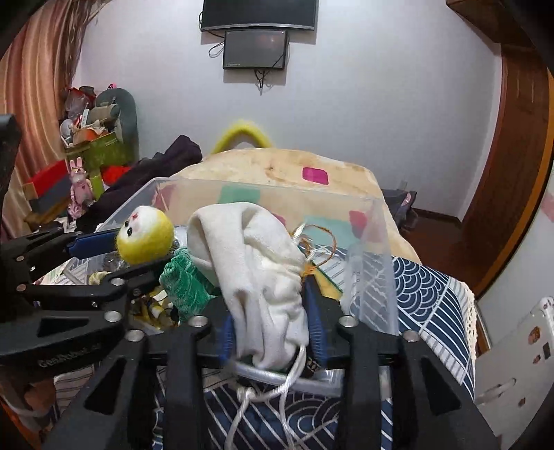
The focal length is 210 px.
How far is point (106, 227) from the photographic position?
0.547 ft

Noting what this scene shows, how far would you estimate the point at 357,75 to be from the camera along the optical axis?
1.04 meters

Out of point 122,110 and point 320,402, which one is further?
point 122,110

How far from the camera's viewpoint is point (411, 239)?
136.4cm

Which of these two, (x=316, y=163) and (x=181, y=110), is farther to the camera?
(x=181, y=110)

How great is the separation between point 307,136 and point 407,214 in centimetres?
93.0

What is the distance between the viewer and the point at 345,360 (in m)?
0.06

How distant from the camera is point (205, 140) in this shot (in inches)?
55.89

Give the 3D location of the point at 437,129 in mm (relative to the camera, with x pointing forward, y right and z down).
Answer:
(1146, 1288, -776)

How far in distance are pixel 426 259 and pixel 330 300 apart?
1.56m

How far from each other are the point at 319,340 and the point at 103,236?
0.559ft

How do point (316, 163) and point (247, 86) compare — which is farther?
point (247, 86)

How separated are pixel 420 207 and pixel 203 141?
1914mm

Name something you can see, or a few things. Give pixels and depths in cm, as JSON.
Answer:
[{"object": "blue wave-pattern cloth", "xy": [429, 291], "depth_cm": 17.5}, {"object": "white drawstring pouch", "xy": [256, 270], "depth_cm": 9.3}]

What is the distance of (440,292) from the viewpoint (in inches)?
6.75

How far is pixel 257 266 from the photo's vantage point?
0.10m

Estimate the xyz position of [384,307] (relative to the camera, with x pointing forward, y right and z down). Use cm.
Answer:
(10.6, 6.5, 4.5)

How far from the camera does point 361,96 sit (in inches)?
44.56
